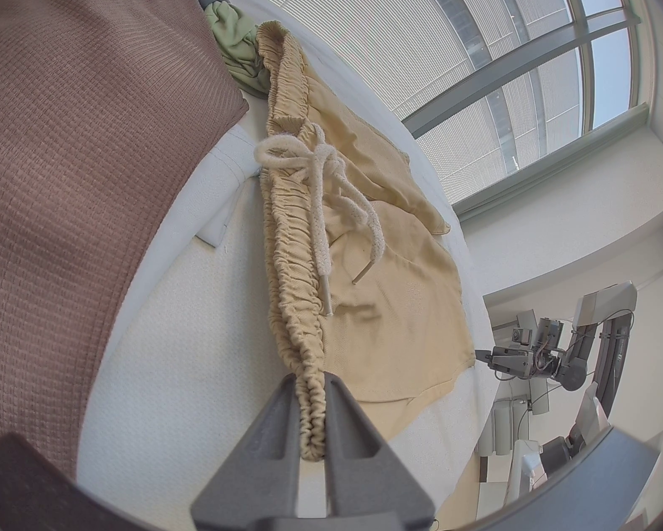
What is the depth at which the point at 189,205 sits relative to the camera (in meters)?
0.08

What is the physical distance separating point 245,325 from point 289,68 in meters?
0.21

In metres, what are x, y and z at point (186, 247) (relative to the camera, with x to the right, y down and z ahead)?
(-0.064, -0.008, 0.084)

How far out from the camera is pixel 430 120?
114.2 centimetres

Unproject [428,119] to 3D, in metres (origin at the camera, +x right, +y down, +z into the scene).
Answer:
(0.622, -0.900, 1.149)

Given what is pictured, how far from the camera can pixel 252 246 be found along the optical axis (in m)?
0.11

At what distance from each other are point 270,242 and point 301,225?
1.7 cm

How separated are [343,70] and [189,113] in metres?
0.72

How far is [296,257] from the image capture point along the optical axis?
0.334 feet

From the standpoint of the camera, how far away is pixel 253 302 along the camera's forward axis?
103 mm

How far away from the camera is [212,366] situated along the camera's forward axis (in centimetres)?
7.7

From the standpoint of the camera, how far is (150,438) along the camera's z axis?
4.8 centimetres

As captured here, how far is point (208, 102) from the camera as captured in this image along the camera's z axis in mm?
92

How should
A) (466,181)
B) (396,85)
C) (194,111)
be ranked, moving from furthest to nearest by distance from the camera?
(466,181), (396,85), (194,111)

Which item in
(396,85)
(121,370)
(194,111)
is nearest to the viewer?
(121,370)

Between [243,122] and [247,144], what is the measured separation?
40mm

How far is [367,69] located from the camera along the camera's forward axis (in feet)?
3.15

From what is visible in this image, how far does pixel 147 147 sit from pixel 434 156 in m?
1.78

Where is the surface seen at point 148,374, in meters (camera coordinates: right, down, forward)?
(-0.066, 0.040, 0.057)

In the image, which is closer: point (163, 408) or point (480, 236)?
point (163, 408)

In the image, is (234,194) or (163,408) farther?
(234,194)

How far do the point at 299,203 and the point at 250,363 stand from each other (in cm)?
8.3

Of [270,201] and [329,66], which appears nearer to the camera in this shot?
[270,201]
